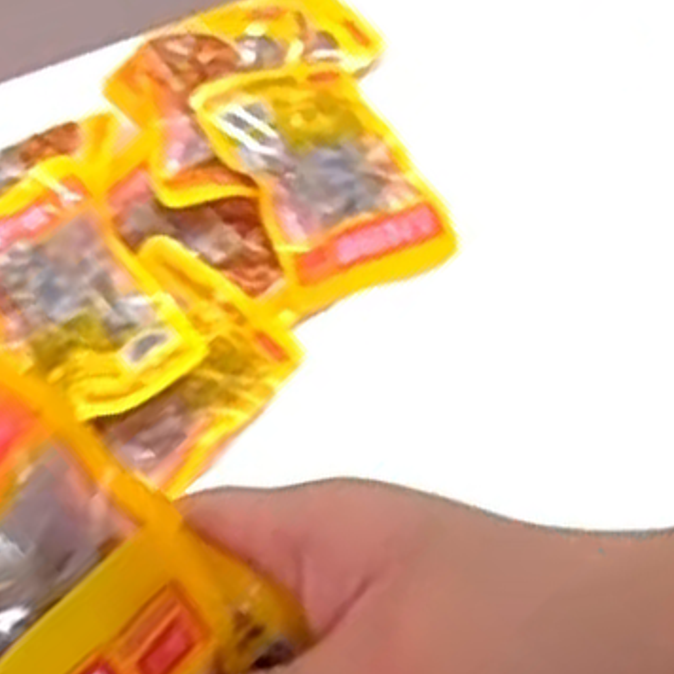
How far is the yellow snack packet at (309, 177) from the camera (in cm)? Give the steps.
Edge pixels: (262, 71), (386, 285)
Actual size ≈ 11.2 cm
Size in the image = √((386 - 262)² + (285 - 71)²) = 247 px
Focal length ≈ 1420 px
Distance = focal length × actual size / size in the image = 1420 × 11.2 / 247 = 64.4 cm
